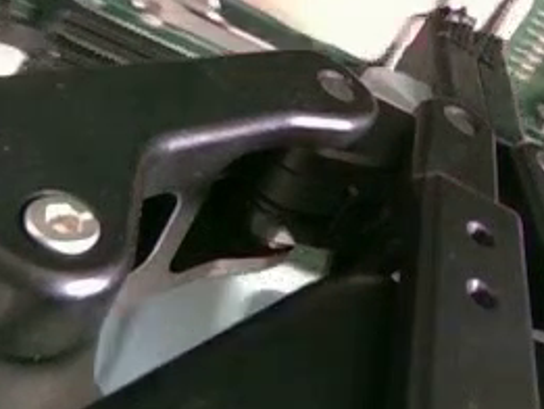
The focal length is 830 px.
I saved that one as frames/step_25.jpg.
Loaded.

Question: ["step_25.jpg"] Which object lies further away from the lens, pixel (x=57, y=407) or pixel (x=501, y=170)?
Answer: pixel (x=501, y=170)

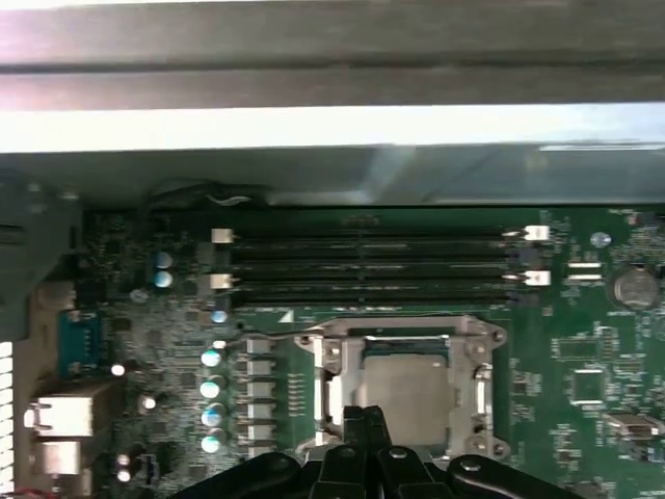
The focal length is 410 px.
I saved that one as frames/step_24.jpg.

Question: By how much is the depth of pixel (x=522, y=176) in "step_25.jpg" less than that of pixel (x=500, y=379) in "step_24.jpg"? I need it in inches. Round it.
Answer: 3 inches

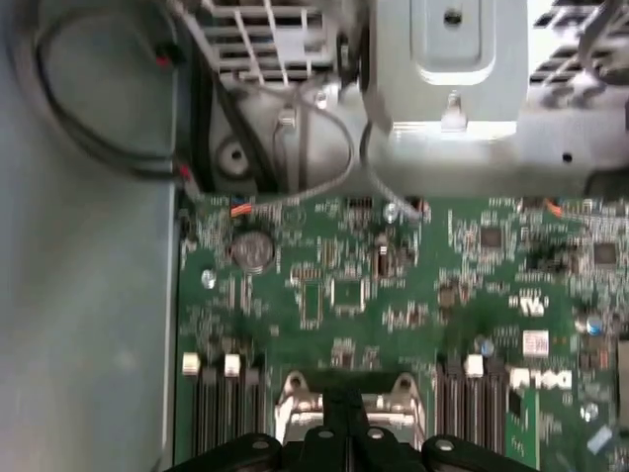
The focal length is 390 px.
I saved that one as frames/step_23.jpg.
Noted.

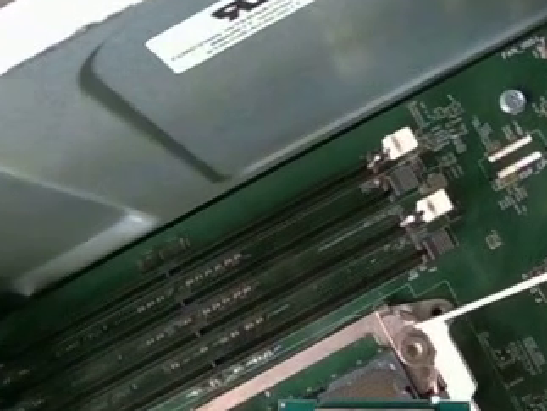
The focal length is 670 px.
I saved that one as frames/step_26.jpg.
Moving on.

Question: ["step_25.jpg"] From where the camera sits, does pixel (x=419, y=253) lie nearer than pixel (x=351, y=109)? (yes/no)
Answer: yes

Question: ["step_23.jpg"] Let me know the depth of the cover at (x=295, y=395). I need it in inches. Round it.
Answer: about 8 inches

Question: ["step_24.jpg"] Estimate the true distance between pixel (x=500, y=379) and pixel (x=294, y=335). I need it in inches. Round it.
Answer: about 4 inches

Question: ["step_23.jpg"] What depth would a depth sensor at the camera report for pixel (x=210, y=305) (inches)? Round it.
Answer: about 8 inches

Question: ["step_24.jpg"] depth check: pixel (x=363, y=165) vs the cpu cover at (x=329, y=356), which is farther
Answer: the cpu cover at (x=329, y=356)

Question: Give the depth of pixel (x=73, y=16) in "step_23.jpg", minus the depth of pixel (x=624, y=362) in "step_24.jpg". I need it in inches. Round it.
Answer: -4 inches

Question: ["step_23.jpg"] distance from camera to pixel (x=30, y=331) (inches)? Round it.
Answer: about 4 inches

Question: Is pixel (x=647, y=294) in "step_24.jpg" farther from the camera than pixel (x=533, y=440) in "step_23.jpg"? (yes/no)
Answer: yes

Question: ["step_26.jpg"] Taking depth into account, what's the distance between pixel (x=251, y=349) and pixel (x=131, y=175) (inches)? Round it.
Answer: about 3 inches

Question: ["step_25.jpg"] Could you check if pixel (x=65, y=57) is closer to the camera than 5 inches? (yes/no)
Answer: no

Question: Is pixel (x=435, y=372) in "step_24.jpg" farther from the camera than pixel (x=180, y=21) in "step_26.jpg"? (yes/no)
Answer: yes

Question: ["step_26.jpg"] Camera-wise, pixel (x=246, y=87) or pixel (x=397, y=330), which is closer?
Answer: pixel (x=246, y=87)

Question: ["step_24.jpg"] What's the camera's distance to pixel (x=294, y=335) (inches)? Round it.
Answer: about 8 inches

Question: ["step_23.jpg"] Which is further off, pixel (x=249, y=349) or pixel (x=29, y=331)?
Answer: pixel (x=249, y=349)

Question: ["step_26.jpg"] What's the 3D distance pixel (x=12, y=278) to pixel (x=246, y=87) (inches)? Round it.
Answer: about 4 inches

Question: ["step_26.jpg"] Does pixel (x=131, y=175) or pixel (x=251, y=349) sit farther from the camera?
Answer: pixel (x=251, y=349)

